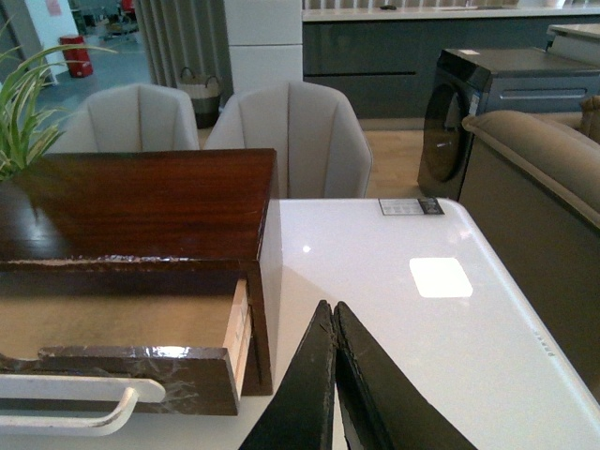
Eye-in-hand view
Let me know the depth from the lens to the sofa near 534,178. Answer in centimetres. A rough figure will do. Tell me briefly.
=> Estimated at 124 centimetres.
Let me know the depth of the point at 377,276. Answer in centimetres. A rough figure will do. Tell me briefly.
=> Estimated at 65 centimetres.
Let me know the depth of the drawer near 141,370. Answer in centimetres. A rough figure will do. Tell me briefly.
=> Estimated at 26 centimetres.
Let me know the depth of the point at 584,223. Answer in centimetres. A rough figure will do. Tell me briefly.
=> Estimated at 104 centimetres.
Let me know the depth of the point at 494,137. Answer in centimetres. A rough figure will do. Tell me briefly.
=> Estimated at 149 centimetres.
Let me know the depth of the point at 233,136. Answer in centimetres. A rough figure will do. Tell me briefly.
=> Estimated at 111 centimetres.
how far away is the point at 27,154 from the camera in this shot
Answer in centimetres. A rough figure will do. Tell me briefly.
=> 66 centimetres or so.
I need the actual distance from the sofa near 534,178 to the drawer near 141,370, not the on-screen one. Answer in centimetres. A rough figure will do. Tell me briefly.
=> I'd say 136 centimetres.
